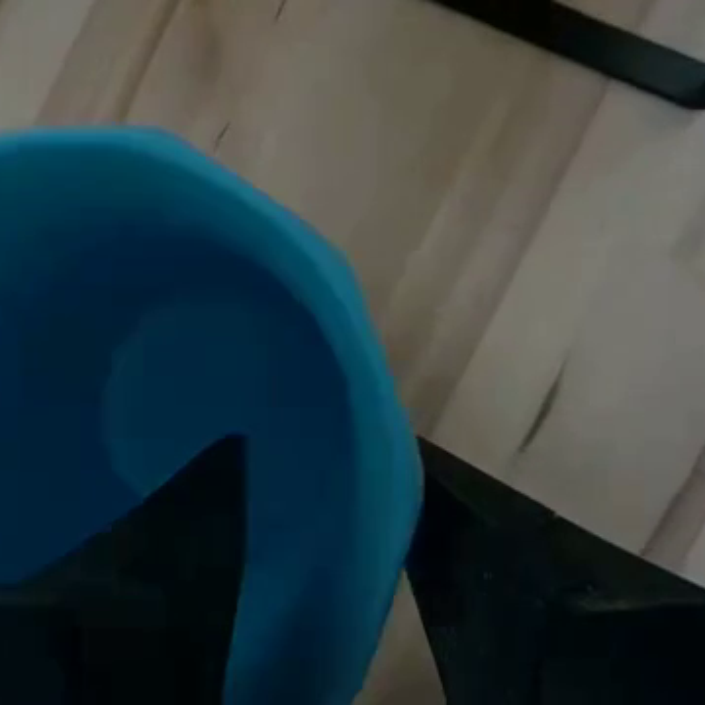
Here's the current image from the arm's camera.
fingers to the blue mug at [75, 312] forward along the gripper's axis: 2.6cm
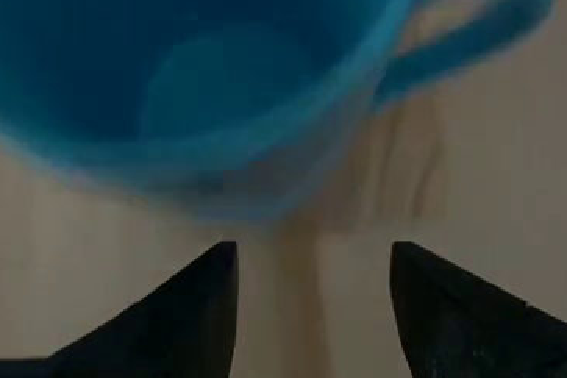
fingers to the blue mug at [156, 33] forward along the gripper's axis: 5.5cm
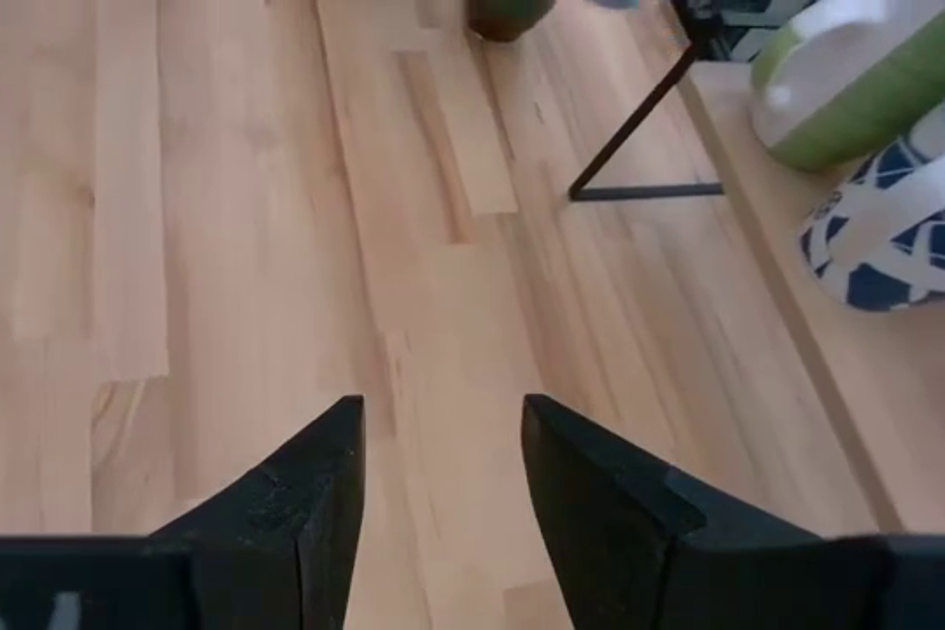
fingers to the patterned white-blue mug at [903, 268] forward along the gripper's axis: 15.2cm
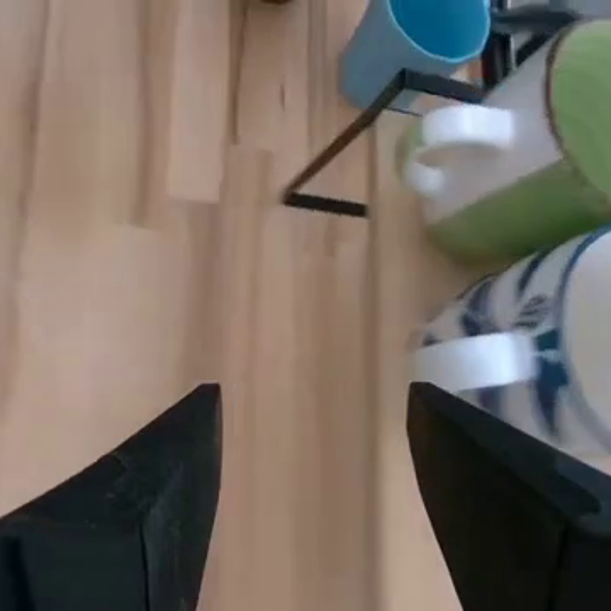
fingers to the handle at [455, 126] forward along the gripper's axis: 12.7cm
